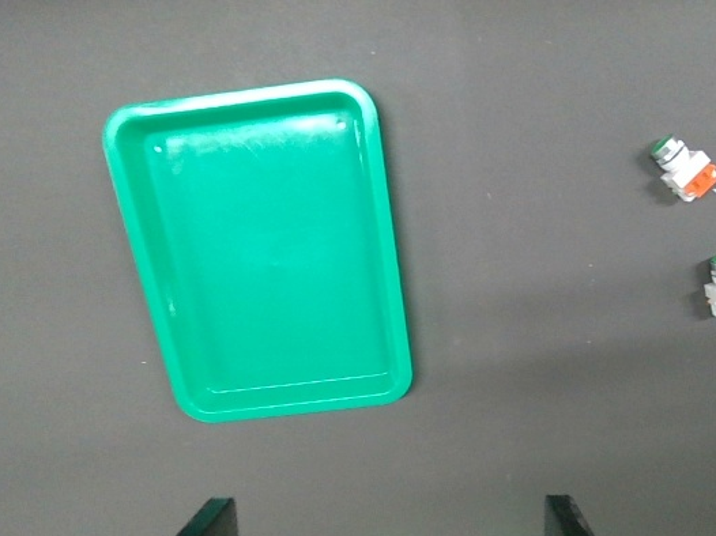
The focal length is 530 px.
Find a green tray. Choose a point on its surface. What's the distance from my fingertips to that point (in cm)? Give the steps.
Where the fingertips would meet: pixel (393, 531), depth: about 16.4 cm
Green tray: pixel (253, 193), depth: about 53.7 cm
Ahead = object depth - fingertip depth = 53.7 - 16.4 = 37.3 cm
Right of the fingertips: about -16.6 cm
Down from the fingertips: about -20.4 cm
Straight-line distance = sqrt(ahead^2 + right^2 + down^2) = sqrt(37.3^2 + (-16.6)^2 + (-20.4)^2) = 45.6 cm
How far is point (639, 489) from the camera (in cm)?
64.9
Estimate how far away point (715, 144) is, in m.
0.526
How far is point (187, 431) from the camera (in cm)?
62.2
